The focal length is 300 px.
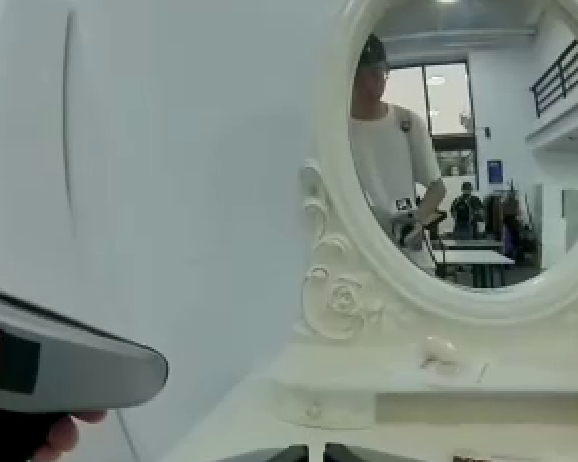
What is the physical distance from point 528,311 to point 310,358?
37.3 cm

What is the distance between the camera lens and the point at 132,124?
28.96 inches

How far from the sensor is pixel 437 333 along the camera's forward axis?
447mm

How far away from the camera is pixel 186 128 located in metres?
0.67

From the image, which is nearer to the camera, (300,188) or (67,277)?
(300,188)

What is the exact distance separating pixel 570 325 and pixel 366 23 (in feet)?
2.00

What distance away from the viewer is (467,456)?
11.36 inches

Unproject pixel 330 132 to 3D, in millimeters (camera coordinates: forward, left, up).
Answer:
(503, -66, 165)

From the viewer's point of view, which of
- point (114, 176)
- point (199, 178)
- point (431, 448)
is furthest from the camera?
point (114, 176)

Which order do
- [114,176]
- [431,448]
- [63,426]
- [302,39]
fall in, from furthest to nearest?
[114,176], [302,39], [431,448], [63,426]

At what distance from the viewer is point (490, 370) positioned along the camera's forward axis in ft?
1.13

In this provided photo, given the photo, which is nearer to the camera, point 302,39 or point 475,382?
point 475,382

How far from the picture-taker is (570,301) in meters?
0.36

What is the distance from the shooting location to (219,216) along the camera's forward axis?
2.123 feet

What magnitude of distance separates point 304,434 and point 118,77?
3.072 ft

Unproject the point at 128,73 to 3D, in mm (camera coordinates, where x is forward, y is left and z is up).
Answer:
(737, 412, 416)

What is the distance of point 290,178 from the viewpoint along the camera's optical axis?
581 mm

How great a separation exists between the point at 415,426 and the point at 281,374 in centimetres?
22.9

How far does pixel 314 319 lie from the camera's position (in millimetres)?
529

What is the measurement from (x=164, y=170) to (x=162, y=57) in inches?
10.90

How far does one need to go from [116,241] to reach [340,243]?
613 mm

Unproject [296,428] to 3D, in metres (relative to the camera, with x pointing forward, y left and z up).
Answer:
(0.416, -0.006, -0.311)

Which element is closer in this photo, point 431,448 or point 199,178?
point 431,448
